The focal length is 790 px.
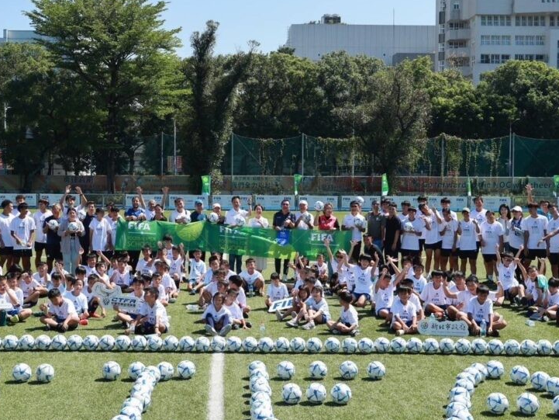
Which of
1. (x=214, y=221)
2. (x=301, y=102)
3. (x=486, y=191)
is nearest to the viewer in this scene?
(x=214, y=221)

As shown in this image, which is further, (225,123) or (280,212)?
(225,123)

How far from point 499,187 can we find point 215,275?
40723mm

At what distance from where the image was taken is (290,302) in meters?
15.4

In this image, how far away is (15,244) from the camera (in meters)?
18.4

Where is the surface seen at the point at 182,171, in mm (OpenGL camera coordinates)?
(-6948, 2724, -55995)

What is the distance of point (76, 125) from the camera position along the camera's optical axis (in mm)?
55770

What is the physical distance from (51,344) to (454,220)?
414 inches

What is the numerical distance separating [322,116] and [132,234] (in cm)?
4684

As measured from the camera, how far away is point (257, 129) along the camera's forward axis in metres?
64.6

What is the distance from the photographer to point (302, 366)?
11.9 metres

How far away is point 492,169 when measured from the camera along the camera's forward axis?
54494 millimetres

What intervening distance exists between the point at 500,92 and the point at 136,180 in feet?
111

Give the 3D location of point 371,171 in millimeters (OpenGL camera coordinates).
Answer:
(6416, 2652, -55082)

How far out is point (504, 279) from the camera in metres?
17.4

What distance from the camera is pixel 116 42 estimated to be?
55299 millimetres

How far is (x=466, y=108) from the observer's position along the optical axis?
67706 millimetres

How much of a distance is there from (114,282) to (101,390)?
6740mm

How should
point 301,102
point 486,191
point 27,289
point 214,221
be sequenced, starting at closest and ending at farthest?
point 27,289 → point 214,221 → point 486,191 → point 301,102

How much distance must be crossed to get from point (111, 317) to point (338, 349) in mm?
5040

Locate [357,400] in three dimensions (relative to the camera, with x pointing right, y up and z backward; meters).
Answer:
(1.00, -2.46, -10.24)

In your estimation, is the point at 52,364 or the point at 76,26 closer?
the point at 52,364

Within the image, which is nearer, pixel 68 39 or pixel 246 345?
pixel 246 345
